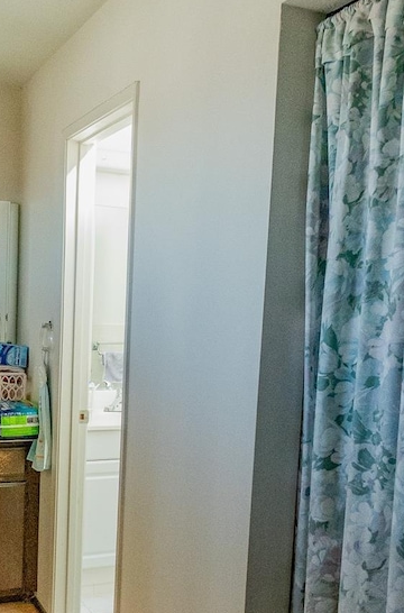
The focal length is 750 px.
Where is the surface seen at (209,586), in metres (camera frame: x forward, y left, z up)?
(1.87, -0.02, -0.73)

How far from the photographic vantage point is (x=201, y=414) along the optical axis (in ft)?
6.45

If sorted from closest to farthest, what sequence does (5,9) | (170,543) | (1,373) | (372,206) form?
(372,206) → (170,543) → (5,9) → (1,373)

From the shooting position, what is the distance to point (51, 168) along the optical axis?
10.9ft

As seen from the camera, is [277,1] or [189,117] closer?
[277,1]

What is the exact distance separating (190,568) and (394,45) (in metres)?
1.35

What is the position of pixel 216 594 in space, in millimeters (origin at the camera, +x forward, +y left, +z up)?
(1841, -37, -733)

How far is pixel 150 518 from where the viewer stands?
7.28 feet

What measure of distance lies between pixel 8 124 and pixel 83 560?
7.17ft

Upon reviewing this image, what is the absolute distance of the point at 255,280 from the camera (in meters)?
1.76

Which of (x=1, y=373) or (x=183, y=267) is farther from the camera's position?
(x=1, y=373)

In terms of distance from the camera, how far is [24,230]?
146 inches

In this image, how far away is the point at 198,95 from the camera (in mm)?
2057

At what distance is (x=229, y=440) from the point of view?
72.1 inches

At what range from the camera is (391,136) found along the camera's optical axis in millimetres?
1587

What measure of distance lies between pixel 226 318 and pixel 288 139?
44cm

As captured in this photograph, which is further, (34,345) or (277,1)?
(34,345)

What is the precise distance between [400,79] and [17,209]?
8.39ft

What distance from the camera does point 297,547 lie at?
1749 millimetres

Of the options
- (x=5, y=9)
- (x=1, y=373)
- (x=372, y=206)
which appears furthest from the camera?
(x=1, y=373)

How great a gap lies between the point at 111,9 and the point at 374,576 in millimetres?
2058

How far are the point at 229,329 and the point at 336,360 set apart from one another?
303 mm

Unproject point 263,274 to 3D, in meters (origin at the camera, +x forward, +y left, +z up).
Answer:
(1.74, -0.14, 0.07)
